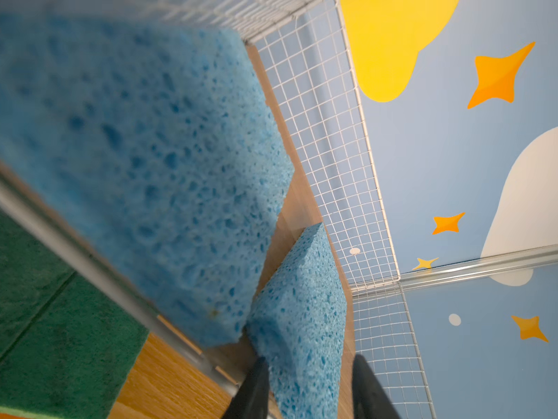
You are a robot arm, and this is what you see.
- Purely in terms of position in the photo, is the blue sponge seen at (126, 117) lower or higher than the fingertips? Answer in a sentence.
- The blue sponge seen at (126, 117) is higher in the photo.
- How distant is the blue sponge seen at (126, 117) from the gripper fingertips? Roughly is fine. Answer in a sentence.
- The blue sponge seen at (126, 117) is located 10 centimetres from the end effector's fingertips.
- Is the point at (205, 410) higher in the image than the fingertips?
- No.
